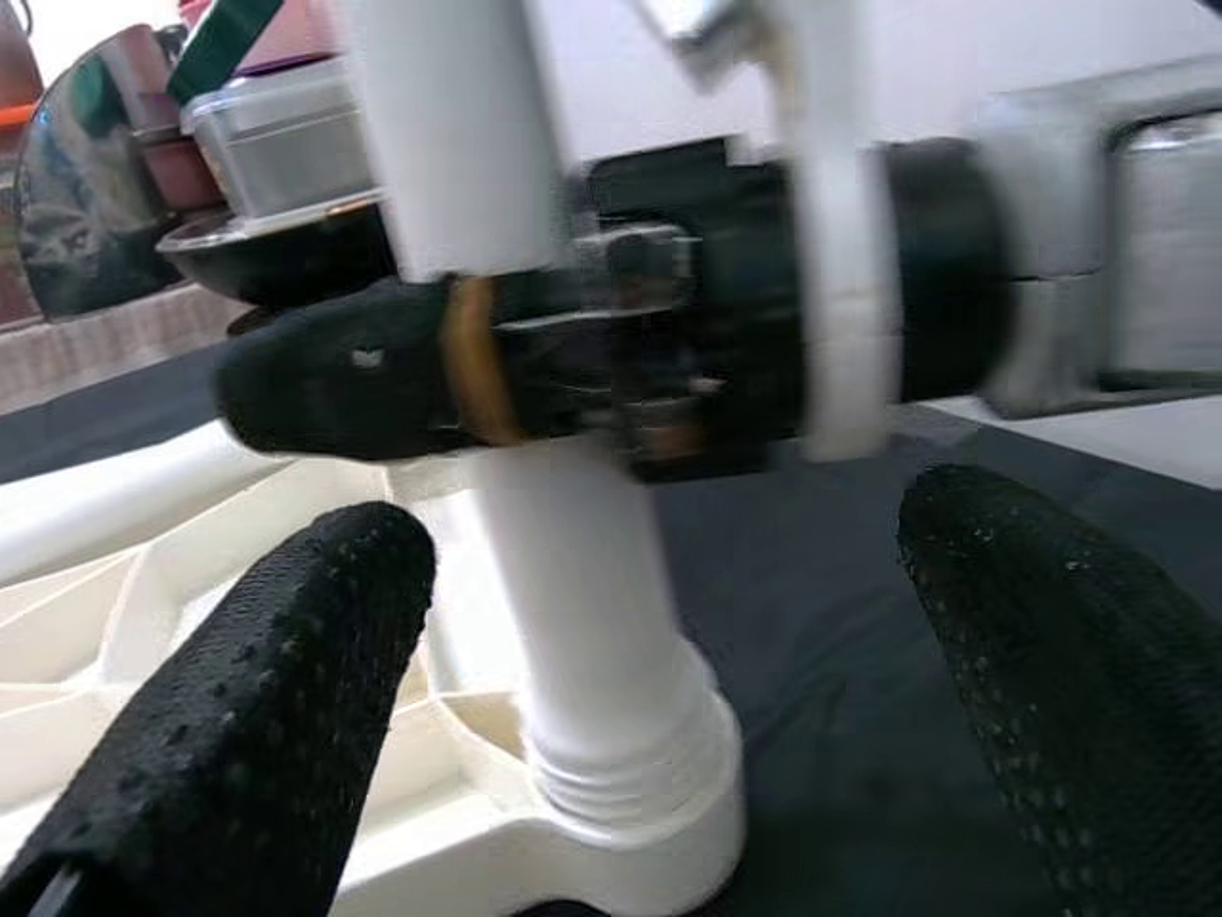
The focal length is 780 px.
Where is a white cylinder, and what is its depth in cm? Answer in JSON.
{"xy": [447, 85], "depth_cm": 12.5}
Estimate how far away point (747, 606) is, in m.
0.276
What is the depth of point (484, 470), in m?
0.151
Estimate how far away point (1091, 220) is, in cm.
10.9
